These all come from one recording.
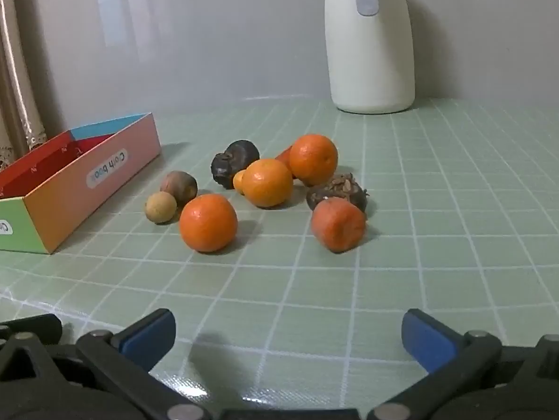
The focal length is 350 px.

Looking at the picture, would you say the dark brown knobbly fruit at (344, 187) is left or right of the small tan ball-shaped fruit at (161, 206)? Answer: right
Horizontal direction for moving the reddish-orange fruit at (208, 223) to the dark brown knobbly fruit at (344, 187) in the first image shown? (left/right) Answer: right
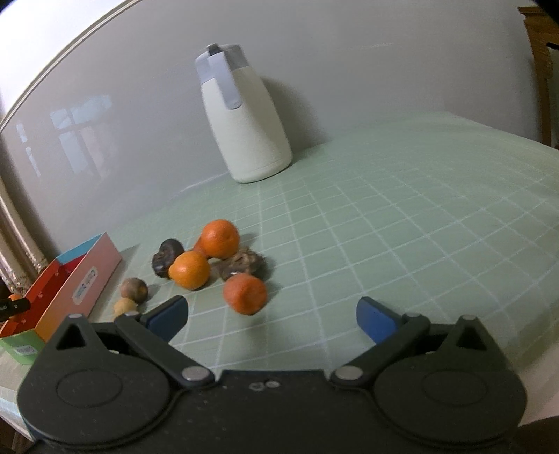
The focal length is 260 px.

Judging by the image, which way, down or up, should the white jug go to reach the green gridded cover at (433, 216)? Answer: down
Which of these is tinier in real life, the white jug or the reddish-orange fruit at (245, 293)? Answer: reddish-orange fruit
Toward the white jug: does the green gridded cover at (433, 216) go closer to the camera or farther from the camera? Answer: farther
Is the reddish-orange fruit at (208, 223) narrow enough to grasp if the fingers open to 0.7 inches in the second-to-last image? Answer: No
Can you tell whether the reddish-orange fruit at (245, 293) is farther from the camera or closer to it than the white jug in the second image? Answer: closer
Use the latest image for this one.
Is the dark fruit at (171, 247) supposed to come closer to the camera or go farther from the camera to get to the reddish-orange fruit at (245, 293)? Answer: closer
